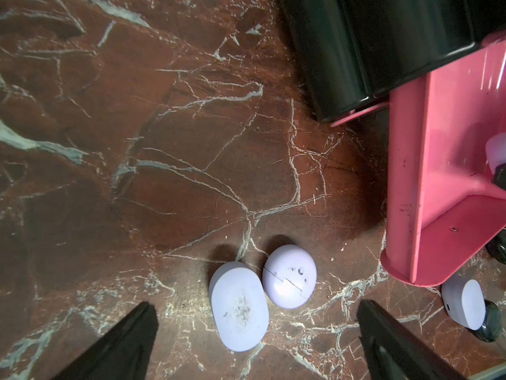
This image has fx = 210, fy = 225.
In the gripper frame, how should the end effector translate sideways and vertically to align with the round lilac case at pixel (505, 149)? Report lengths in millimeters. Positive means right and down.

+208, -36

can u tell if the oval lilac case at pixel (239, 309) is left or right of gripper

left

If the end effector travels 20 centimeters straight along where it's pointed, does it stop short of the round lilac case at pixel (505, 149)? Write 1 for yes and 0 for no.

0

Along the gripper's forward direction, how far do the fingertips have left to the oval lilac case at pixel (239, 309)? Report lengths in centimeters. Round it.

4

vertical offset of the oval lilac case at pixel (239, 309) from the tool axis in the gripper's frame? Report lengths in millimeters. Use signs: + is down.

+55

